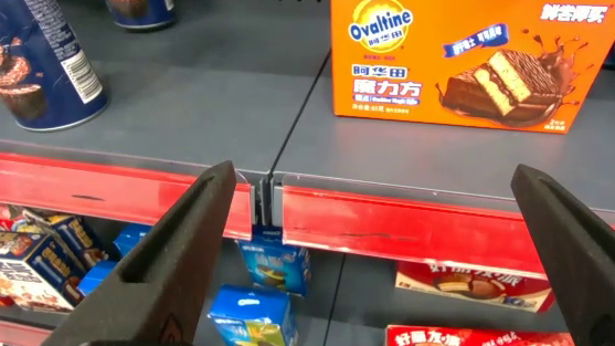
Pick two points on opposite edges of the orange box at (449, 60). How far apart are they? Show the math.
Physical size ~ 18.6 cm
Edges: (332, 60), (603, 60)
Size in pixels = 603 - 332 = 271 px
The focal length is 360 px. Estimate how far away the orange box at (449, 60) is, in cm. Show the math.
Distance from the camera = focal length * physical size / size in pixels = 360 * 18.6 / 271 = 24.7 cm
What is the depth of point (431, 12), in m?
0.230
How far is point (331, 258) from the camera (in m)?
0.692
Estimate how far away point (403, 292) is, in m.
0.650
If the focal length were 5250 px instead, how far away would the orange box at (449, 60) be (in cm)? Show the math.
Distance from the camera = focal length * physical size / size in pixels = 5250 * 18.6 / 271 = 360.3 cm
